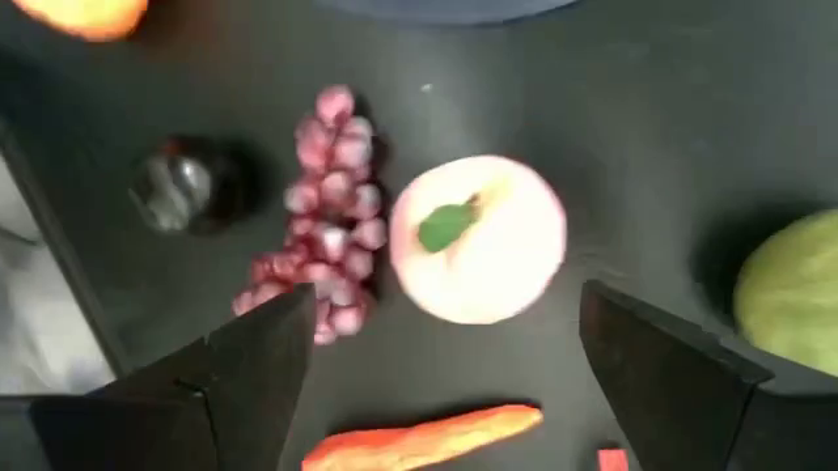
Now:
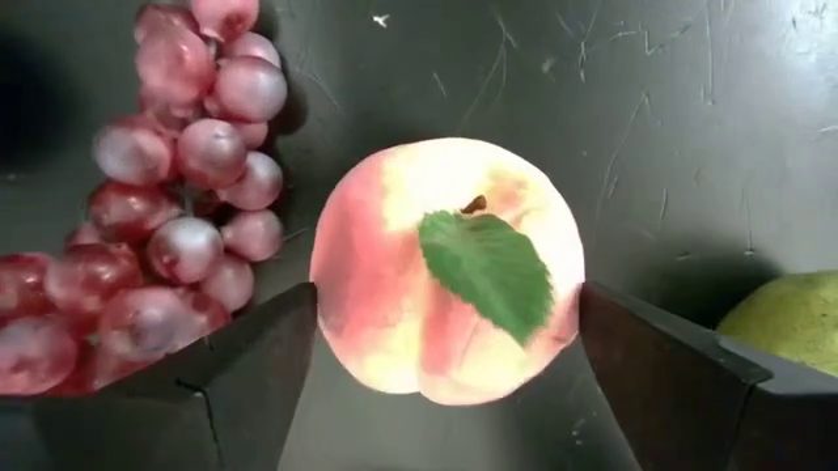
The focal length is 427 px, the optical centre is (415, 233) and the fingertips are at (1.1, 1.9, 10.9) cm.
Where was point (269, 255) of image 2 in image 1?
[380, 245]
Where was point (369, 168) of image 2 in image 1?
[409, 187]
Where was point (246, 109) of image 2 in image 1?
[349, 164]
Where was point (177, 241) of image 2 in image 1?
[325, 240]
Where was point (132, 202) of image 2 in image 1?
[303, 223]
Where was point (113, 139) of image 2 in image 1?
[291, 192]
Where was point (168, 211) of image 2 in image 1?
[321, 225]
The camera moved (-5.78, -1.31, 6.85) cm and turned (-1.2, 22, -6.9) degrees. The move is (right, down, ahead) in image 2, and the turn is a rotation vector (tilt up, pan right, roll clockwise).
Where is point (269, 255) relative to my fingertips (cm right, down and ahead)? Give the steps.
Match in image 1: (380, 245)
Lens distortion: small
With the camera's turn undone = (380, 245) rotated by (1.2, -22, 6.9) degrees = (200, 221)
Shift in x = 200 − 269 = -69 px
Pixels from centre = 200 − 415 = -215 px
Depth = (focal length × move right − pixels from centre × move ahead) ÷ shift = (427 × (-5.78) − (-215) × 6.85) ÷ (-69) = (-2468.06 − (-1472.75)) ÷ (-69) = -995.31 ÷ (-69) = 14.4 cm
Right of the camera = (x − centre x) × depth ÷ focal length = (269 − 415) × 14.4 ÷ 427 = -4.9 cm
Down from the camera = (y − centre y) × depth ÷ focal length = (255 − 233) × 14.4 ÷ 427 = 0.7 cm
From the fingertips = (right, down, depth) − fingertips = (-4.9, 0.7, 14.4) − (1.1, 1.9, 10.9) = (-6.0, -1.2, 3.5) cm
Between the fingers? no
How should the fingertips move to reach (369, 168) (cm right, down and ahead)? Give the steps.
Match in image 1: (409, 187)
Lens distortion: small
With the camera's turn undone = (409, 187) rotated by (1.2, -22, 6.9) degrees = (243, 163)
Shift in x = 243 − 369 = -126 px
Pixels from centre = 243 − 415 = -172 px
Depth = (focal length × move right − pixels from centre × move ahead) ÷ shift = (427 × (-5.78) − (-172) × 6.85) ÷ (-126) = (-2468.06 − (-1178.2)) ÷ (-126) = -1289.86 ÷ (-126) = 10.2 cm
Right of the camera = (x − centre x) × depth ÷ focal length = (369 − 415) × 10.2 ÷ 427 = -1.1 cm
Down from the camera = (y − centre y) × depth ÷ focal length = (168 − 233) × 10.2 ÷ 427 = -1.6 cm
From the fingertips = (right, down, depth) − fingertips = (-1.1, -1.6, 10.2) − (1.1, 1.9, 10.9) = (-2.2, -3.5, -0.7) cm
Between the fingers? no
